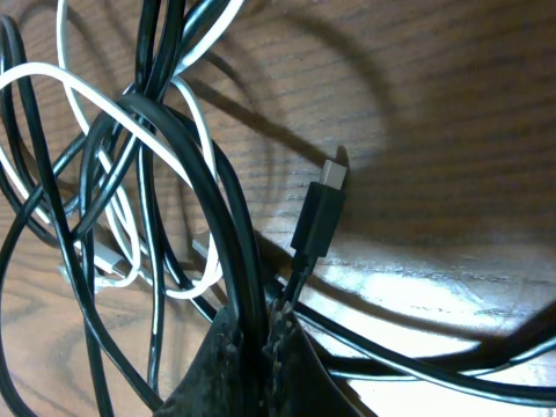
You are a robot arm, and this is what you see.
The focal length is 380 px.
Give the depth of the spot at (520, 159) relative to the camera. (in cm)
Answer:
It's about 9.3 centimetres away.
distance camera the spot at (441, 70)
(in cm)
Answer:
Its depth is about 9.6 centimetres.
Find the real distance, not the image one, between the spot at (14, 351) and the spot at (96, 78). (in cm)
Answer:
The distance is about 19.9 centimetres.
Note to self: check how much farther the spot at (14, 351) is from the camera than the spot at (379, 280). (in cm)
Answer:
Around 11.8 centimetres deeper.
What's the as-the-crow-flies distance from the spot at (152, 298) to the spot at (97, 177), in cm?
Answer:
Just about 5.8 centimetres.
